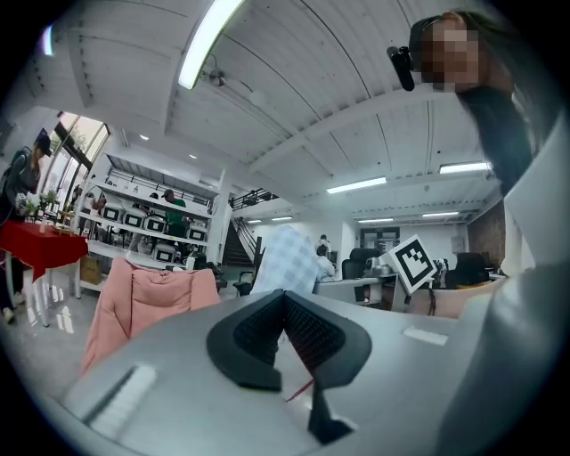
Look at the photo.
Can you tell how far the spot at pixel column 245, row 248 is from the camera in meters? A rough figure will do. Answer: The depth is 5.9 meters.
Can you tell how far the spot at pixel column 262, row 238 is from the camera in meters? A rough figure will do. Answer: The depth is 5.7 meters.
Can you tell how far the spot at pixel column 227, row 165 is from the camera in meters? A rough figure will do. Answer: The depth is 2.7 meters.
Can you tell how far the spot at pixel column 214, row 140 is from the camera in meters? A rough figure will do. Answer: The depth is 2.2 meters.
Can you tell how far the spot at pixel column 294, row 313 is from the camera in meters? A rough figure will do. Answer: The depth is 0.1 meters.
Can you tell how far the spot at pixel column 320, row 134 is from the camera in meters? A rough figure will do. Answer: The depth is 1.7 meters.
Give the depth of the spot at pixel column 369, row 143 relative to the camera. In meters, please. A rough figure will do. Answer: 1.8 meters, roughly.
